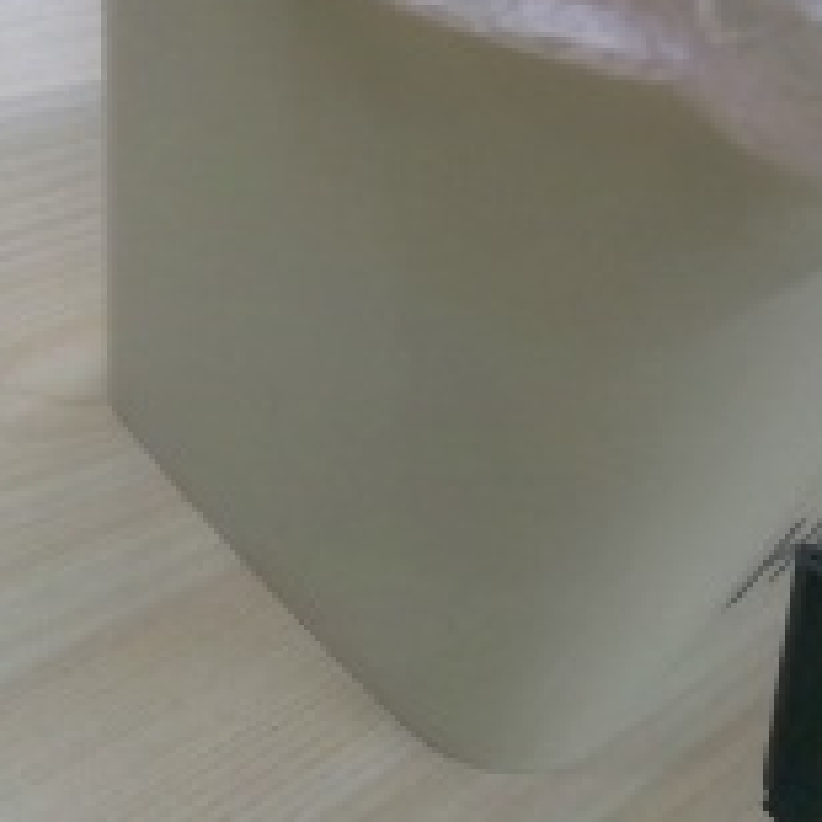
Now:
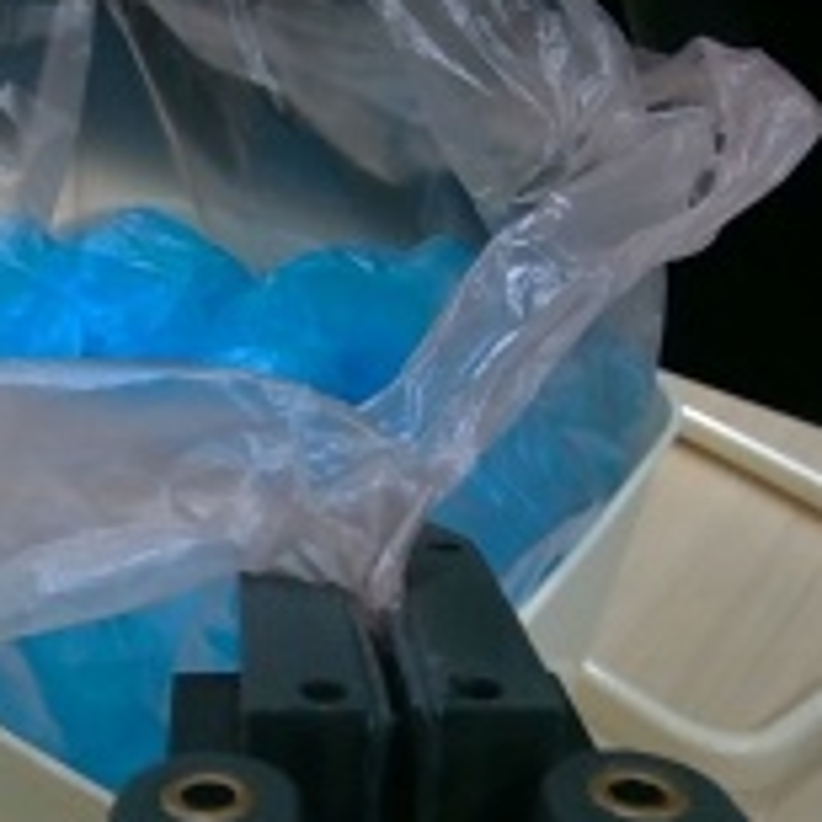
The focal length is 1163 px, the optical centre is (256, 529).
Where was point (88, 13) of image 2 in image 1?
out of view
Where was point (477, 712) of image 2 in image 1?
on the gripper
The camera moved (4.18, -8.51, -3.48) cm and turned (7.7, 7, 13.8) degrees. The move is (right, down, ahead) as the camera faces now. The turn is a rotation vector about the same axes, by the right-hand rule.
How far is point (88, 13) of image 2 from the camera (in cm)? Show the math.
In image 1: out of view, so can't triangulate
Depth: about 23.1 cm
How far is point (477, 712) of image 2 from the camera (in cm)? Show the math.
In image 1: it moves with the camera, so can't triangulate
Depth: about 7.9 cm
